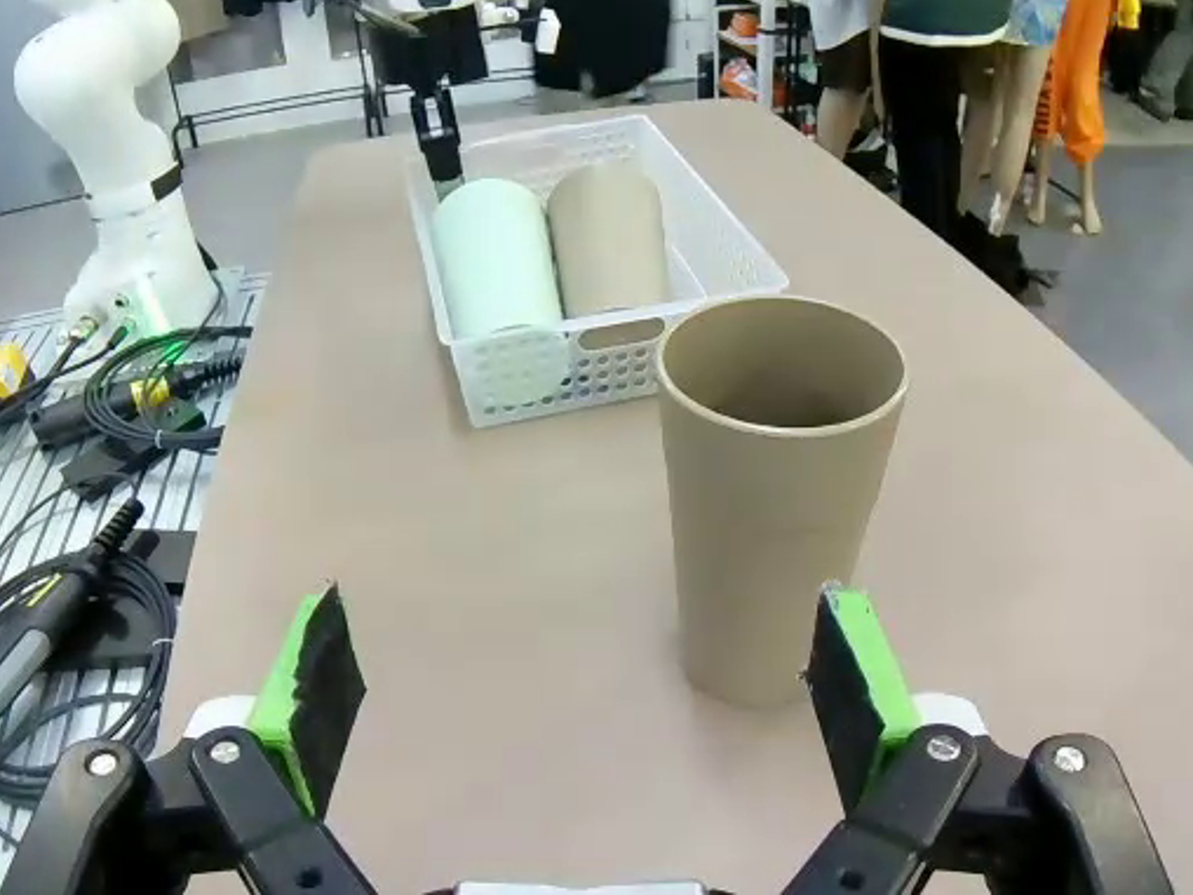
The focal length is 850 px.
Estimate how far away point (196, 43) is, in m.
3.68
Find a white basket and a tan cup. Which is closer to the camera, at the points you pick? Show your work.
White basket: at (595, 360), depth ≈ 50.8 cm
Tan cup: at (783, 391), depth ≈ 32.8 cm
Depths: 32.8 < 50.8
Answer: tan cup
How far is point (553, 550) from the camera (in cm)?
43.1
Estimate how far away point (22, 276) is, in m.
2.89
